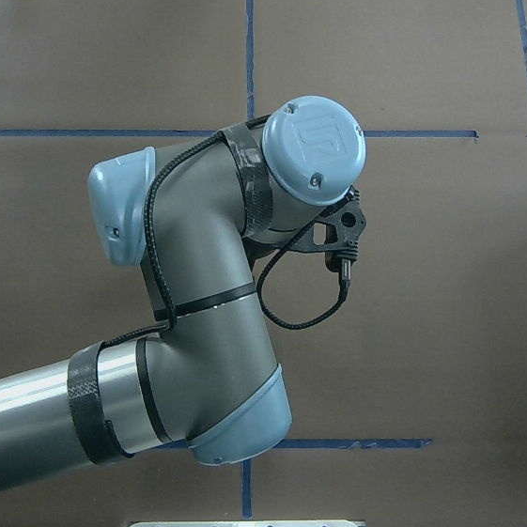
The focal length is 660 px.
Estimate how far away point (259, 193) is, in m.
0.462
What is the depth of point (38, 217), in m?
0.855
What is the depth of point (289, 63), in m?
0.938
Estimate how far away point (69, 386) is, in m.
0.439
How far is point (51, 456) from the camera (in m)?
0.436
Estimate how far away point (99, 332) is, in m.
0.800
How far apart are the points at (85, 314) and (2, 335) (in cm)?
10.1
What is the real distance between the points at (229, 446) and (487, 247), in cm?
52.5
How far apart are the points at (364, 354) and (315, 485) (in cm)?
15.9
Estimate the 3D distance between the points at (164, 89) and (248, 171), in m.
0.506
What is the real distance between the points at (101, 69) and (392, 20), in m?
0.429
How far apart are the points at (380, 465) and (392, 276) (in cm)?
22.4
